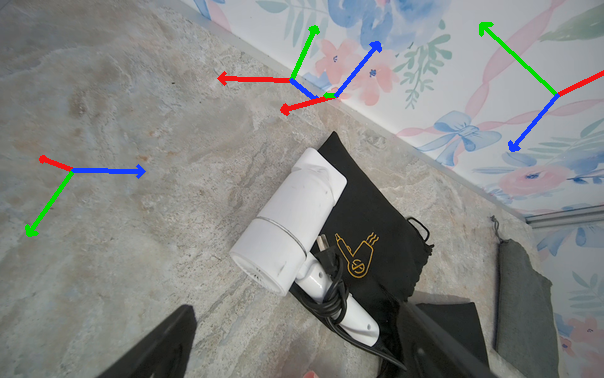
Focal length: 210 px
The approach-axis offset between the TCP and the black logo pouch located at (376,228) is 0.205 m.
